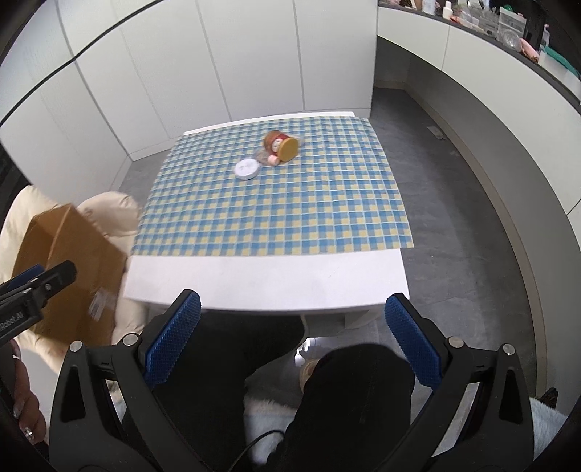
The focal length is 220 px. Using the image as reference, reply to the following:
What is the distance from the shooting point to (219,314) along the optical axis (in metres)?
0.35

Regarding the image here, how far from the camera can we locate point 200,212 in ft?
1.46

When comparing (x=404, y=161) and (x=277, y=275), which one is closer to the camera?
(x=277, y=275)

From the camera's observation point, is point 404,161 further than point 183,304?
Yes

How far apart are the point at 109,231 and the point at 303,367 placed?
28.98 inches

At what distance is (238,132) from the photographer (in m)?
0.58

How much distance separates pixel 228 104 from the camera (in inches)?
46.13

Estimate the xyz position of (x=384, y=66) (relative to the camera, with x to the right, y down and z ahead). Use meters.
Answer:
(0.793, -1.404, 1.431)

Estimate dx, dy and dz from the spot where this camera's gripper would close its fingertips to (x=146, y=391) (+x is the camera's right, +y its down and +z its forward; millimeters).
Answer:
(-43, 10, -88)

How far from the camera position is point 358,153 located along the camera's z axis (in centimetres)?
49.0

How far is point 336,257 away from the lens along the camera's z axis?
0.37 meters

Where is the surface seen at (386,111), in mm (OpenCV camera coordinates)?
(694, -870, 1372)

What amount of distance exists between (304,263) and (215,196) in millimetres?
246

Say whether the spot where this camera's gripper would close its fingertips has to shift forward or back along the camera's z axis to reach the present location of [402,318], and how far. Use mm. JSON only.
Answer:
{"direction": "back", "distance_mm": 41}

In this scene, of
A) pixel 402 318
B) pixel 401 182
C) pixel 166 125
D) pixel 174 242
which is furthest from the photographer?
pixel 166 125

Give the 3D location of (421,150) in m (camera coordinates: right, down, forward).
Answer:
(0.783, -0.483, 1.131)

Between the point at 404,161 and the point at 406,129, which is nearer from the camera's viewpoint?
the point at 404,161

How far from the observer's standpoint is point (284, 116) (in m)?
0.60

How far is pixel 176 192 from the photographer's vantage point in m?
0.49

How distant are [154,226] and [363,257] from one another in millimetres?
442

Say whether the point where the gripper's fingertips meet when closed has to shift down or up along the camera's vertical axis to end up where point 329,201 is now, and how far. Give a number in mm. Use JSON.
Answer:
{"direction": "up", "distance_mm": 92}

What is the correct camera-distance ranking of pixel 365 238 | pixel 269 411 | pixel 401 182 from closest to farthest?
pixel 269 411, pixel 365 238, pixel 401 182

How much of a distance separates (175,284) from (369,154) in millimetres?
502

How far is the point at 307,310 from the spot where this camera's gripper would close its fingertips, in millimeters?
224

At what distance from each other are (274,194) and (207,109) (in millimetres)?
1106

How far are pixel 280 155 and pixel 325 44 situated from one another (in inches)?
37.57

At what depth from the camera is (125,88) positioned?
887mm
